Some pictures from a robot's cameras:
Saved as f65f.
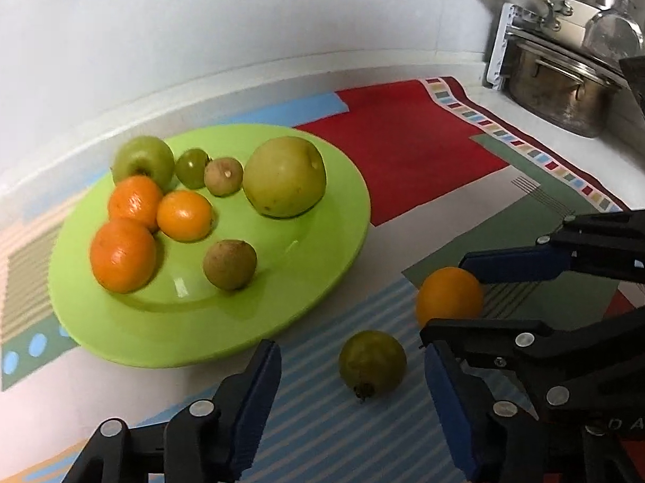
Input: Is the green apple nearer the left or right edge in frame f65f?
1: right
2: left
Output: 2
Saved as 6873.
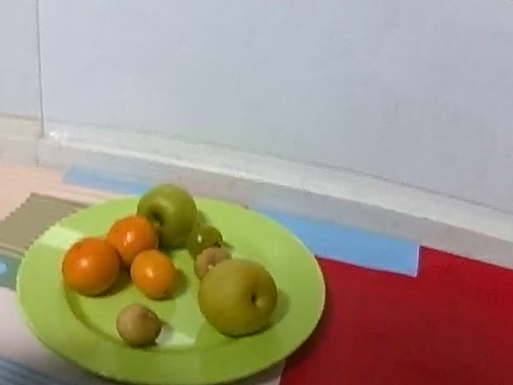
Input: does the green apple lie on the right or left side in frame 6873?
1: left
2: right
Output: 1
